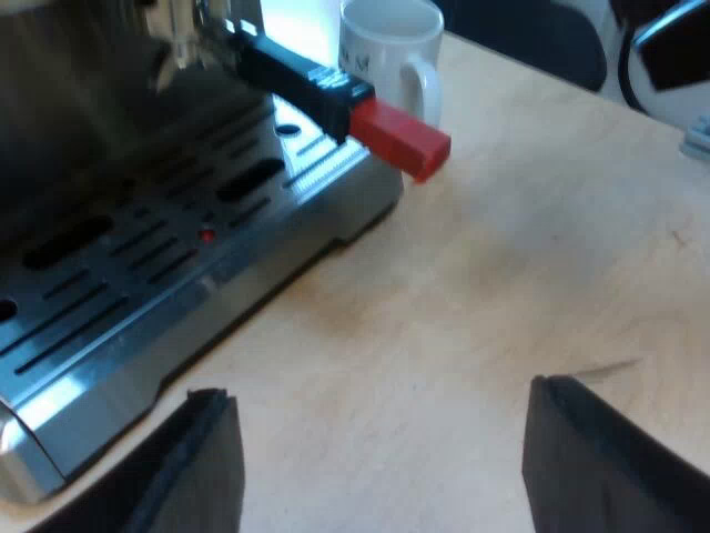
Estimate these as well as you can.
- I'm checking: the spot at x=82, y=142 further than 20 centimetres from the camera?
- Yes
- The mug at x=391, y=50 — depth?
- 50.0 centimetres
- What's the difference between how far the table at x=521, y=267 is and how far the handle at x=300, y=78 is from the camera?
- 15.7 centimetres
- What is the distance between the camera and the machine at x=166, y=267?
- 37.6 centimetres
- Which of the two, the spot at x=610, y=348 or the spot at x=2, y=94, is further from the camera?
- The spot at x=610, y=348
- From the camera, how far is the spot at x=468, y=270?
- 47.5 centimetres
